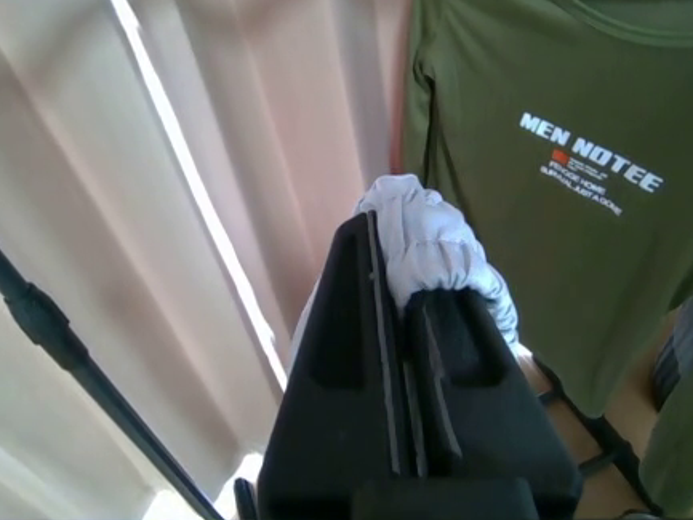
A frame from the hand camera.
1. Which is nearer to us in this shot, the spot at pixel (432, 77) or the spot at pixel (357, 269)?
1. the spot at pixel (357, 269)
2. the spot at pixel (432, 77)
1.
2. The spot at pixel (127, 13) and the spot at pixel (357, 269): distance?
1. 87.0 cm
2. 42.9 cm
2.
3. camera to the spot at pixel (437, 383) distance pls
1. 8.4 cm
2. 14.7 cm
1.
